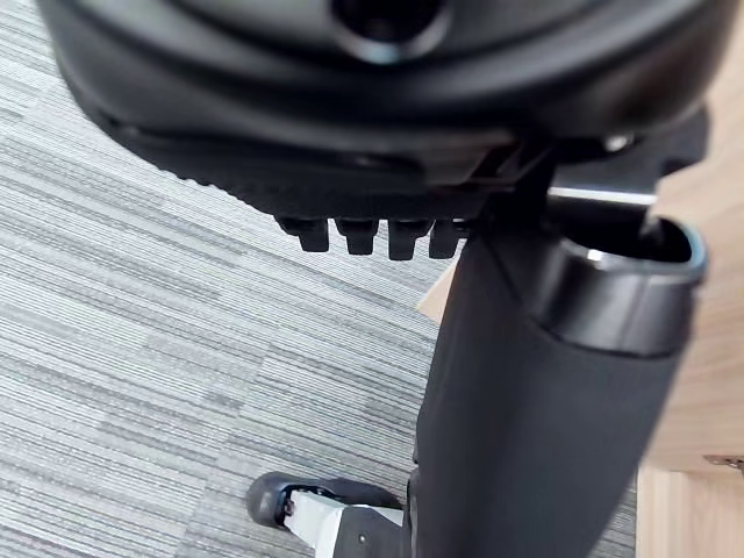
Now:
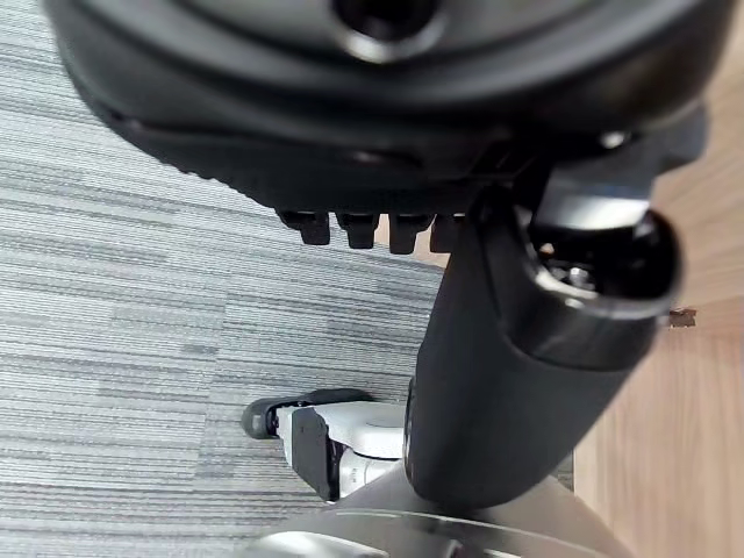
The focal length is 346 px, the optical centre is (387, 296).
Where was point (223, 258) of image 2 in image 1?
[276, 308]
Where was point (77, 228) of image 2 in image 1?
[140, 248]
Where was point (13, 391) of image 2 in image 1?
[10, 402]
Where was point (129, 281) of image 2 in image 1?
[174, 312]
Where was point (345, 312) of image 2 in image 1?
[388, 392]
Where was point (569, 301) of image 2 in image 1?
moved
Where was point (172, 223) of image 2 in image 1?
[235, 264]
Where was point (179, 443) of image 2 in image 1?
[167, 510]
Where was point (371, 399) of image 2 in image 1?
[398, 504]
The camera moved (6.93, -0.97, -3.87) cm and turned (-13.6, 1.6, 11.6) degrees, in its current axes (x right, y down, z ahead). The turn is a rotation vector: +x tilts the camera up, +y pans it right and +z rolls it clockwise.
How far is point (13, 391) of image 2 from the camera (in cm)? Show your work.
Same point in image 1: (10, 402)
Lens distortion: too large to triangulate
Estimated depth ≈ 45.6 cm
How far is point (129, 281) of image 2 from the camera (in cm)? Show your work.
Same point in image 1: (174, 312)
Lens distortion: small
With the camera's turn undone = (174, 312) rotated by (13.6, -1.6, -11.6) degrees = (159, 274)
Shift in x = 159 - 129 = 30 px
Pixels from centre = 159 - 387 = -228 px
Depth = (focal length × move right - pixels from centre × move ahead) / shift = (346 × 6.93 - (-228) × (-3.87)) / 30 = (2397.78 - 882.36) / 30 = 1515.42 / 30 = 50.5 cm
